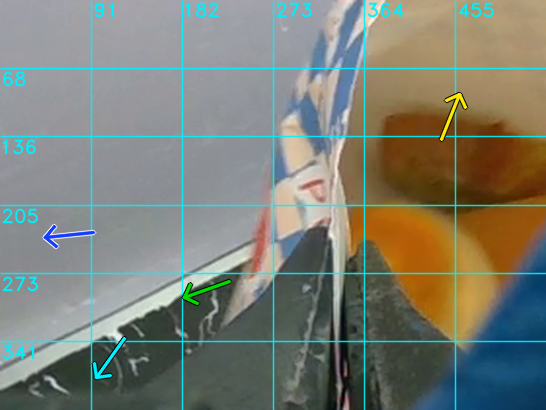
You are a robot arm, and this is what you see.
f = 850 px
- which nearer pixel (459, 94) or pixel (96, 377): pixel (459, 94)
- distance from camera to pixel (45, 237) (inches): 18.4
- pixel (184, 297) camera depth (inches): 19.9
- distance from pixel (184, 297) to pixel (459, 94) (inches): 10.4
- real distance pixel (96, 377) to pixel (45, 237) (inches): 3.3
